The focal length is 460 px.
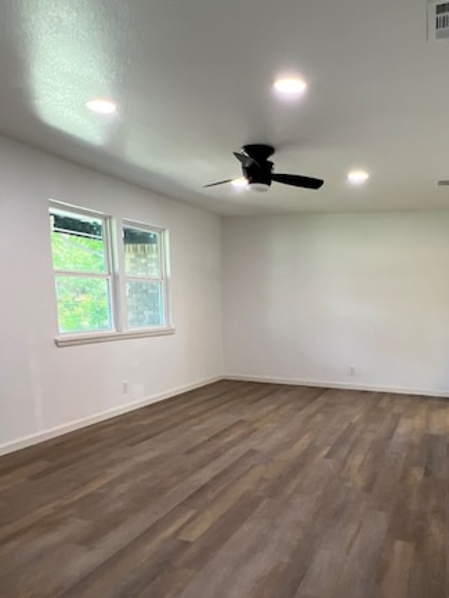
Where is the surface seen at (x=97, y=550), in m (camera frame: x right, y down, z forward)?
(-0.67, 1.34, 2.29)

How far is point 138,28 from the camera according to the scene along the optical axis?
239 centimetres

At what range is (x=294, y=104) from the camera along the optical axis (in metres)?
3.07

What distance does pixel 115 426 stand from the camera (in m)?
4.70

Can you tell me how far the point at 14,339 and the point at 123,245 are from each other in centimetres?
169

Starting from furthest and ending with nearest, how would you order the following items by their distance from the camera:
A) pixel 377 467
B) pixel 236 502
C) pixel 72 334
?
pixel 72 334
pixel 377 467
pixel 236 502

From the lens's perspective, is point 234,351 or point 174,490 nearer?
point 174,490

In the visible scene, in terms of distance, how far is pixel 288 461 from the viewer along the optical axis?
3.52m

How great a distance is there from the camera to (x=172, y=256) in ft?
20.1

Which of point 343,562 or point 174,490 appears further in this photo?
point 174,490

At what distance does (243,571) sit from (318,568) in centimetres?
37

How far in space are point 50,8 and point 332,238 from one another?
15.8 ft

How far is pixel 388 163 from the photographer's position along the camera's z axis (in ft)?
13.5

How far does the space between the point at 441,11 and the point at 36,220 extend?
3.44 meters

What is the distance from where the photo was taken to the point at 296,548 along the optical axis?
2187 mm

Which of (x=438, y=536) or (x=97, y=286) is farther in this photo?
(x=97, y=286)

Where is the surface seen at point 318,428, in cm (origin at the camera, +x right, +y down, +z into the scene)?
(97, 134, 445)

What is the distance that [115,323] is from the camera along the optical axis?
5.21m

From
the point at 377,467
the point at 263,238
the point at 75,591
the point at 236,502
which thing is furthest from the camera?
the point at 263,238

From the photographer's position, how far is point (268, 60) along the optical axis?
2568 mm

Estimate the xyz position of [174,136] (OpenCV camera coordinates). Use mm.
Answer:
(-318, -1103, 3788)

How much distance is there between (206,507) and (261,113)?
2.52m

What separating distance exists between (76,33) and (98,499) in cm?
250
